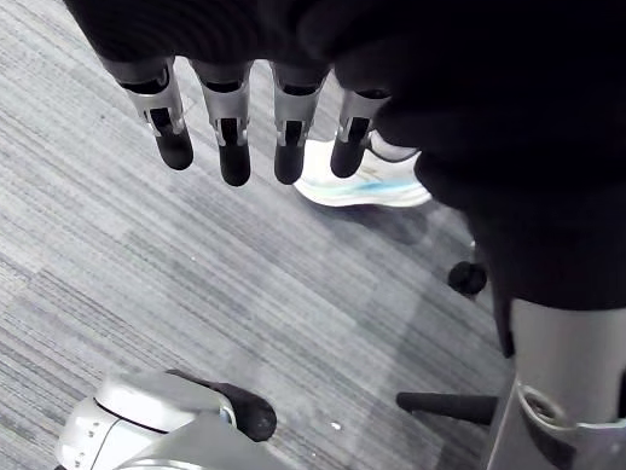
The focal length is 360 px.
range to the point at (x=613, y=406): 6.3 centimetres.
Distance (the point at (x=319, y=242), the point at (x=54, y=13)): 59.6 centimetres.
distance the point at (x=114, y=440) to the point at (x=184, y=138): 24.8 centimetres.
farther from lens, the point at (x=114, y=440) or the point at (x=184, y=138): The point at (x=114, y=440).
the point at (x=407, y=464) → the point at (x=430, y=193) length: 68.2 centimetres.
